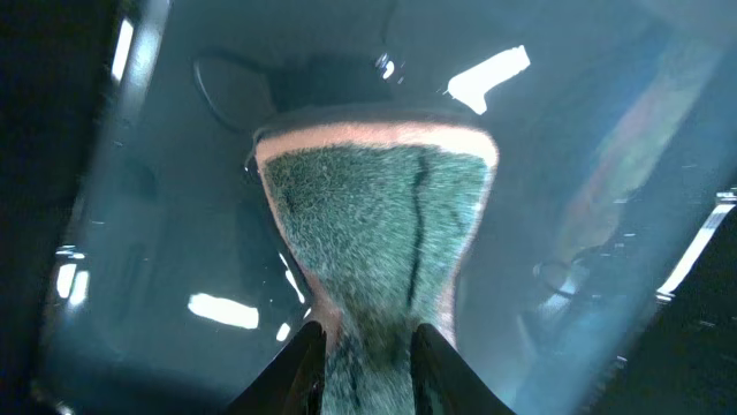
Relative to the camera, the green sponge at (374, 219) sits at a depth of 82 mm.
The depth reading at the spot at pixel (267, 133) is 96 mm.
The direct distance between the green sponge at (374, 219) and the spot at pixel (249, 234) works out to 40 mm.
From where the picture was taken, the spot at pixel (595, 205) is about 109 mm away.
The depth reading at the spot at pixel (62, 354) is 108 mm.
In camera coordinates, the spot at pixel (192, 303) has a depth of 107 mm.
